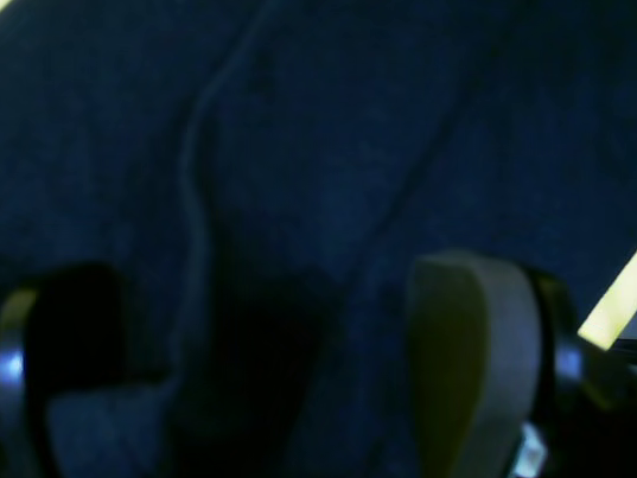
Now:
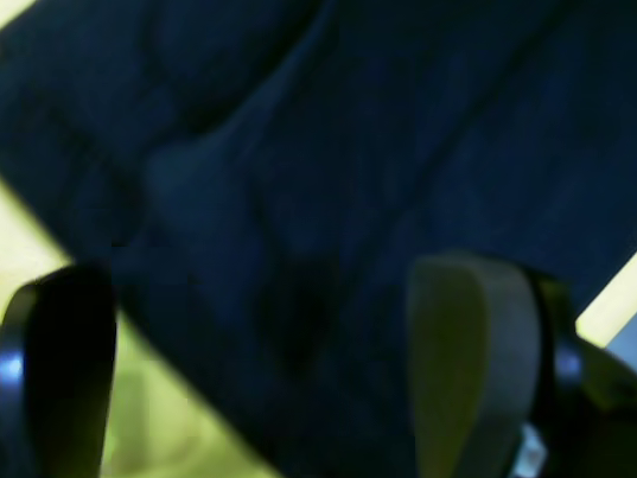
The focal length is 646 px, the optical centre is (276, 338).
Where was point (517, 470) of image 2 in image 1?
on the gripper
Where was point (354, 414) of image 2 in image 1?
out of view
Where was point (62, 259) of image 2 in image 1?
out of view
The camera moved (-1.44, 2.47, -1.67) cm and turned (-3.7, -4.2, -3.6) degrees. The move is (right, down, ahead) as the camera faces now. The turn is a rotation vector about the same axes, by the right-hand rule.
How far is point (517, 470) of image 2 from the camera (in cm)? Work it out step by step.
In image 1: it moves with the camera, so can't triangulate
Estimated depth ≈ 8.7 cm
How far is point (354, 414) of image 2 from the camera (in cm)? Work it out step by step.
In image 1: out of view, so can't triangulate
Estimated depth ≈ 18.6 cm
